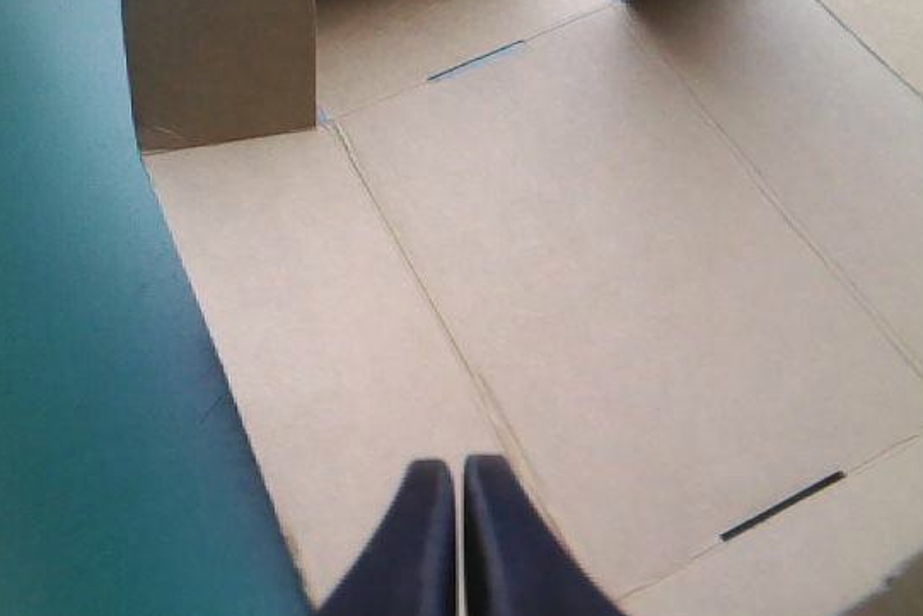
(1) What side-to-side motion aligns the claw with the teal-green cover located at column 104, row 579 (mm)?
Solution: 139 mm to the left
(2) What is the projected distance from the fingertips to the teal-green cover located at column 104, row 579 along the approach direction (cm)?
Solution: About 18 cm
